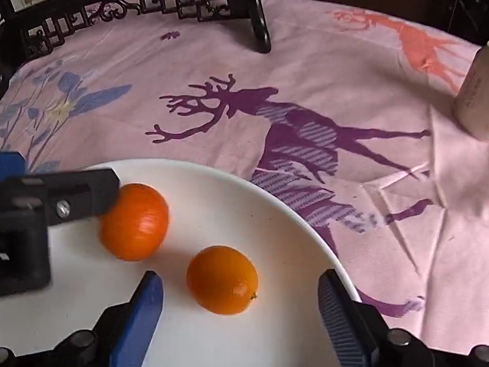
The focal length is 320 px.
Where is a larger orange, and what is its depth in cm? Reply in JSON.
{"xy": [135, 221], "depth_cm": 15.6}
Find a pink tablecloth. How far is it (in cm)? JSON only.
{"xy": [476, 231], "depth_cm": 18.3}
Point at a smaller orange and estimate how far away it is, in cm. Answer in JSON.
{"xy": [223, 280], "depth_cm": 14.6}
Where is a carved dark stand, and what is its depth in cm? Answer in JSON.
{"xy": [123, 10], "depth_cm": 33.7}
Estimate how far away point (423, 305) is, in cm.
16.3
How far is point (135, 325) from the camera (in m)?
0.088
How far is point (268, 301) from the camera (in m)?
0.163
